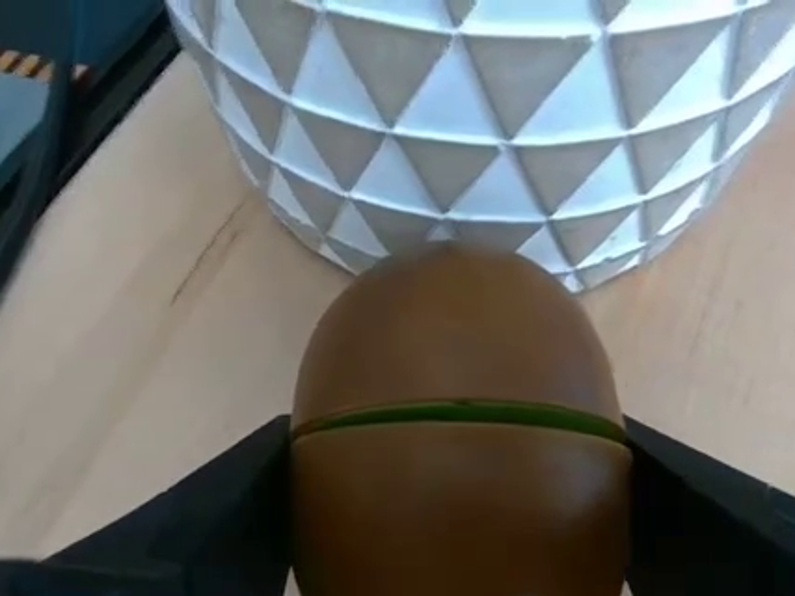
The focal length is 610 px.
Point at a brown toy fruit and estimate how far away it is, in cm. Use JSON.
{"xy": [464, 457], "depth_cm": 7.6}
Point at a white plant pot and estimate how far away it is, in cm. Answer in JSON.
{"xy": [529, 127], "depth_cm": 8.6}
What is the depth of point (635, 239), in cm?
12.1
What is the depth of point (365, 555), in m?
0.078
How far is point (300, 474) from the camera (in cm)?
8.7
